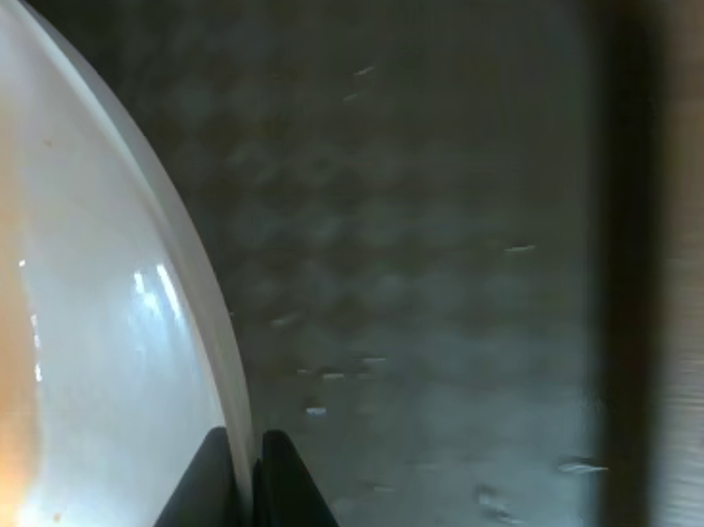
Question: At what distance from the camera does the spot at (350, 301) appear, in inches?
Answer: 7.3 inches

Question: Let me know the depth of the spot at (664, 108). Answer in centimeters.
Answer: 19.0 centimeters

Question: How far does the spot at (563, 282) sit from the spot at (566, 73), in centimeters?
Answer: 6.0 centimeters

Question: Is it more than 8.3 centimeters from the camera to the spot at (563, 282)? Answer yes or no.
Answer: yes

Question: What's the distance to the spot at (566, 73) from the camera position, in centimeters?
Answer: 18.7 centimeters

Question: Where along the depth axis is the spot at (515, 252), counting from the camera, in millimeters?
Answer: 189 millimeters

